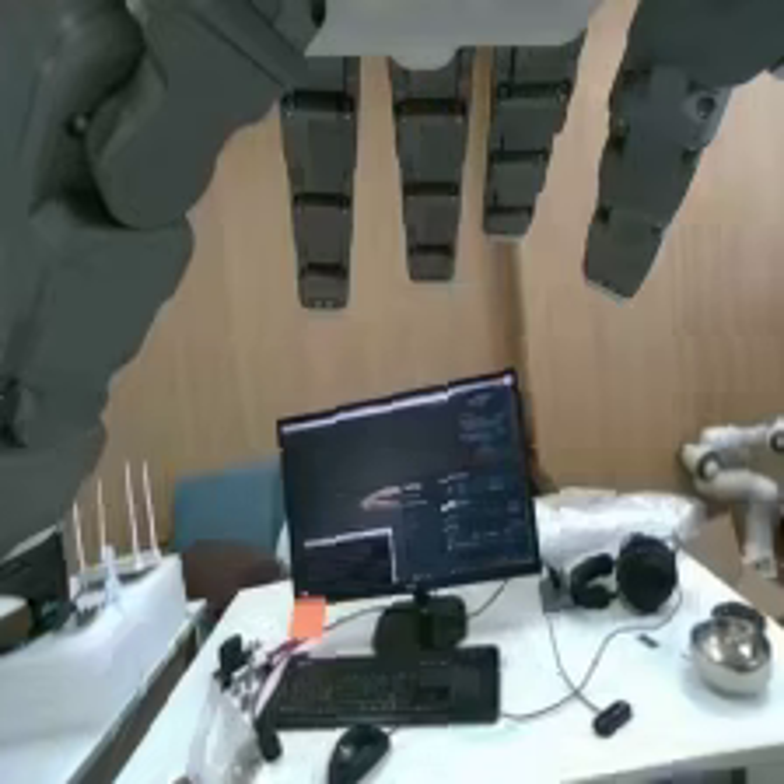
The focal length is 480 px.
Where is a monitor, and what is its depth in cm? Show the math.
Location: (425, 488)
Opposite edges: (290, 506), (526, 472)
Span in the image = sqrt((526 - 290)^2 + (506 - 472)^2) = 238 px
True span: about 52.0 cm
Distance = focal length * true span / span in the image = 480 * 52.0 / 238 = 104.9 cm
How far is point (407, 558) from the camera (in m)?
1.034
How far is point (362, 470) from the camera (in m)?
1.058
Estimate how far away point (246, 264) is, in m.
2.699
